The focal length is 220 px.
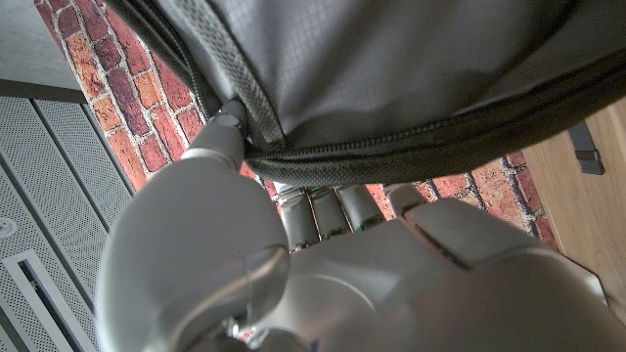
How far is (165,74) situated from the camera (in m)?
0.564

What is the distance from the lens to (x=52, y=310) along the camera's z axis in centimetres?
84.4

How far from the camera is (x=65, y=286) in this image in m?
0.897

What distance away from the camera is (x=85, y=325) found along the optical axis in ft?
2.957

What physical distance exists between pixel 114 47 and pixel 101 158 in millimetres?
893

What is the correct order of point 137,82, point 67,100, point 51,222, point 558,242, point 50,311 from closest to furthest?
1. point 558,242
2. point 137,82
3. point 50,311
4. point 51,222
5. point 67,100

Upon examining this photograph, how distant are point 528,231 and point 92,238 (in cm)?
159.0

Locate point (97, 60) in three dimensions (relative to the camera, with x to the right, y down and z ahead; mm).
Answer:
(-572, -303, 591)

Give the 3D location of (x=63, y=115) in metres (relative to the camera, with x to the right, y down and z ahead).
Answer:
(-1.256, -0.309, 1.118)

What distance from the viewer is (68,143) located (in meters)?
1.095

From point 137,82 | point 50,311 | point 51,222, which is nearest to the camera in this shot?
point 137,82

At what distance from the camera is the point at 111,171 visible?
121.8 cm

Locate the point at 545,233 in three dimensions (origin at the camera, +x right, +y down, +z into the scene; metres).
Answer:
(0.488, 0.098, 0.449)

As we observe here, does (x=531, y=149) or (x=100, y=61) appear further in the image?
(x=100, y=61)

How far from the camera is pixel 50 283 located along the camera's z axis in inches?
34.12

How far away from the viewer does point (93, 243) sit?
102.5 centimetres

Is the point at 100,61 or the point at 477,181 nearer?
the point at 477,181

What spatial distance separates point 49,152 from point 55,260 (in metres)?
0.471

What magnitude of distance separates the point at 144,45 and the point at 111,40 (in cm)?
10.6

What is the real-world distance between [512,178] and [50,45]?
1.695m

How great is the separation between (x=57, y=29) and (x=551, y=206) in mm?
1261

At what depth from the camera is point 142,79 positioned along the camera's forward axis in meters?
0.573
